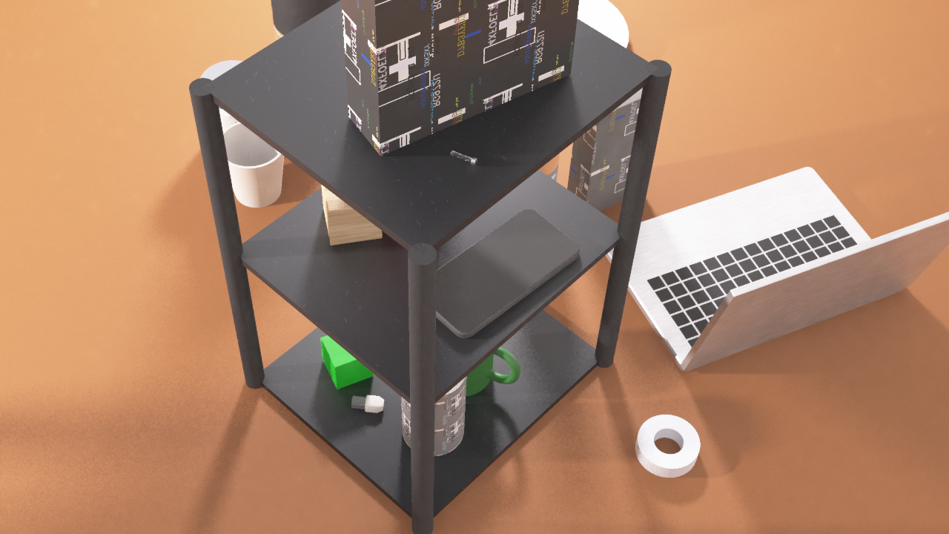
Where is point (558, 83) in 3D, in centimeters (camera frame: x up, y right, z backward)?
(15.6, 7.2, -109.3)

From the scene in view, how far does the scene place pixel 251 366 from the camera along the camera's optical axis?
1378 millimetres

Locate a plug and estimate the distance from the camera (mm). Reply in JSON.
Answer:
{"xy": [368, 403], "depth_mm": 1381}

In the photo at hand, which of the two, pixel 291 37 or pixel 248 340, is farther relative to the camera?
pixel 248 340

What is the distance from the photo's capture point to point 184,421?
138.4 cm

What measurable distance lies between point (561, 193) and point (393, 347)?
254mm

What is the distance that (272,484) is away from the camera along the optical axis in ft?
4.393

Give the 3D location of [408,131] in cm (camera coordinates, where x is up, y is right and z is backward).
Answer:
(10.8, -5.3, -103.0)

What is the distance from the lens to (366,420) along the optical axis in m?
1.382

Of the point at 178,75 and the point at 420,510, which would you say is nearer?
the point at 420,510

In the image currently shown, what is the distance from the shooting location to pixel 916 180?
1.641 m

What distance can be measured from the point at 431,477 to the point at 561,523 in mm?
178

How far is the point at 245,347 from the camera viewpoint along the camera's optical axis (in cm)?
135.2

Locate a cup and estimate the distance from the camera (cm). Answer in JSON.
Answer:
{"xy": [253, 179], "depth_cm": 152.5}

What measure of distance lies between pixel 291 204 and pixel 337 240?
35.3 centimetres

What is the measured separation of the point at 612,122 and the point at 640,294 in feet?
0.666

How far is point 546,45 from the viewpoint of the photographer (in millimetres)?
1053

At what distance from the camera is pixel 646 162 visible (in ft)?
3.887
